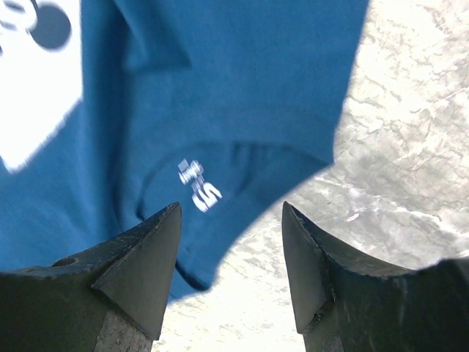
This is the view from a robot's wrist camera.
The forward offset of the polished stone from the gripper's fingertips along the tool axis is 34 mm.
The TCP must translate sideways to align with the t-shirt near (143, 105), by 59 mm to the left.
Relative to my fingers, the polished stone is on my right.
